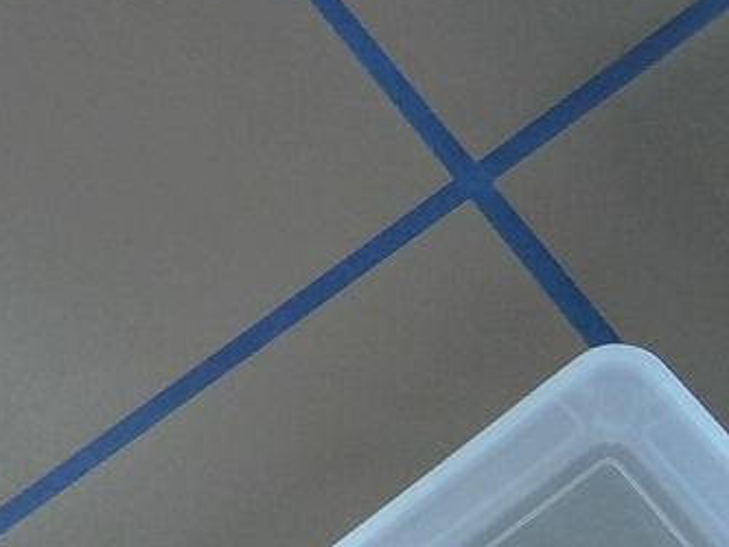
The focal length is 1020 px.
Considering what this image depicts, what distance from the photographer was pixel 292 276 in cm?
40.0

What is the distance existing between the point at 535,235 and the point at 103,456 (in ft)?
0.613

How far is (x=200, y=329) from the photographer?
1.318 ft

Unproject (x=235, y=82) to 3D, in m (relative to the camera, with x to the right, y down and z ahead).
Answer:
(-0.054, -0.081, 0.429)

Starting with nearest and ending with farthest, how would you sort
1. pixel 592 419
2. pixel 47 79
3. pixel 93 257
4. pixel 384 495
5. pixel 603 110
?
pixel 592 419, pixel 384 495, pixel 603 110, pixel 93 257, pixel 47 79

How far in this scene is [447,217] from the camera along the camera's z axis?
0.394 metres

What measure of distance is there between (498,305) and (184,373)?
0.123m

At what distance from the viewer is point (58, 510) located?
39.3 centimetres

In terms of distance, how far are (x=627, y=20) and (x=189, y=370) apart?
21.3 centimetres

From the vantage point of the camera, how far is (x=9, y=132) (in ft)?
1.467

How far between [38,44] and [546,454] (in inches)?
11.38

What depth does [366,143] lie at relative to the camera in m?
0.409

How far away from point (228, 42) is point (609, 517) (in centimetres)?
24.4

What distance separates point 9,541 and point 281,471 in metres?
0.117

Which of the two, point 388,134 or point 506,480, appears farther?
point 388,134

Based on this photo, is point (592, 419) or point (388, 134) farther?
point (388, 134)

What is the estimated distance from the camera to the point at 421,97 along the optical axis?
16.14 inches

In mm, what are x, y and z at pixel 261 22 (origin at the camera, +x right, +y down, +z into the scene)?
(-44, -106, 435)

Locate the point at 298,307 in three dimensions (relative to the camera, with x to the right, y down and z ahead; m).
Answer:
(-0.026, 0.013, 0.396)

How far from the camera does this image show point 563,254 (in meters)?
0.381

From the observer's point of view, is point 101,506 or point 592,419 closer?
point 592,419

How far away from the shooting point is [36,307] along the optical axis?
0.420 meters

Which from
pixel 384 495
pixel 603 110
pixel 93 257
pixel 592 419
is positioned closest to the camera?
pixel 592 419
